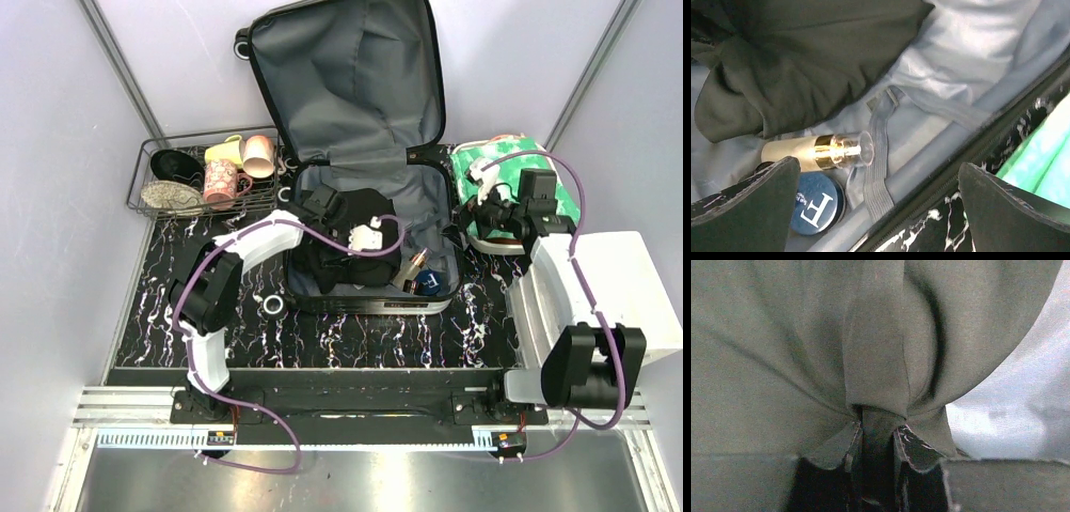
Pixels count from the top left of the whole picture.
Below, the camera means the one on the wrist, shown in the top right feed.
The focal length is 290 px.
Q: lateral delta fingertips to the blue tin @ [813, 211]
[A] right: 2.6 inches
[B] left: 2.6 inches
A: B
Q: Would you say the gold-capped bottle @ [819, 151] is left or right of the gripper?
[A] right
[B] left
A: B
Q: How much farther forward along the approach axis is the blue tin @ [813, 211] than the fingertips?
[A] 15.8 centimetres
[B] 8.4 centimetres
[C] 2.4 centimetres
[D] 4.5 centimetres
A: D
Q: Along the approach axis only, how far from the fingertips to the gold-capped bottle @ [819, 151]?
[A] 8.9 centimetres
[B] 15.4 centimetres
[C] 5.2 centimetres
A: A
